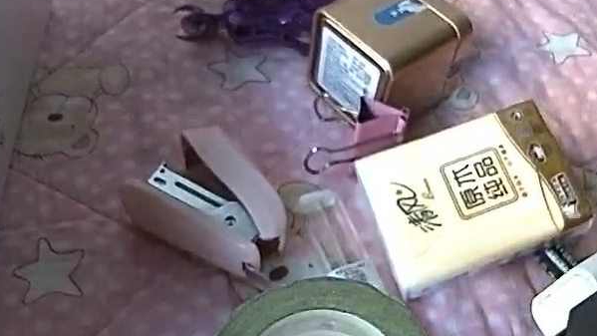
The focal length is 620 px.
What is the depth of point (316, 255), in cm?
22.9
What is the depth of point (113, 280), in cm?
21.6
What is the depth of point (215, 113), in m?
0.265
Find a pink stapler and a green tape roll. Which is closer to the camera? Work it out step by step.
Pink stapler: at (211, 206), depth ≈ 21.7 cm
Green tape roll: at (327, 310), depth ≈ 12.2 cm
Compare the depths: 12.2 < 21.7
Closer to the camera: green tape roll
